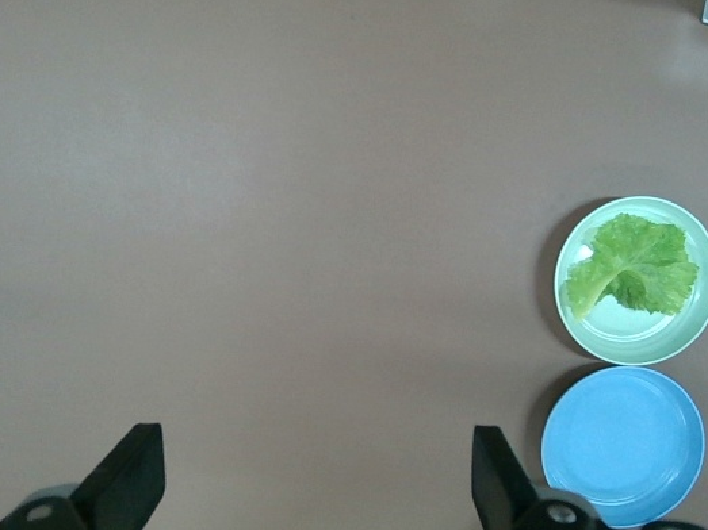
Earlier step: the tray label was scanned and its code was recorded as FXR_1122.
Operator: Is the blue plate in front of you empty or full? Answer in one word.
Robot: Empty
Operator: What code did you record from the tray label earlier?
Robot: The code recorded from the tray label was FXR_1122.
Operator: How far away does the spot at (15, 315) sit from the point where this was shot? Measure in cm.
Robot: 60.7 cm or so.
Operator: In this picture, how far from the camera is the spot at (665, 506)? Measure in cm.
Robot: Its depth is about 63.6 cm.
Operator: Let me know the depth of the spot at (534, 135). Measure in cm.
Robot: About 61.7 cm from the camera.
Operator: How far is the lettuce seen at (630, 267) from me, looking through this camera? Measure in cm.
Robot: Close to 61.4 cm.
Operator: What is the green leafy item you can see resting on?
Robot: The leafy item is resting in a pale green dish.
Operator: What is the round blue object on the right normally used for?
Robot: Serving or holding food.
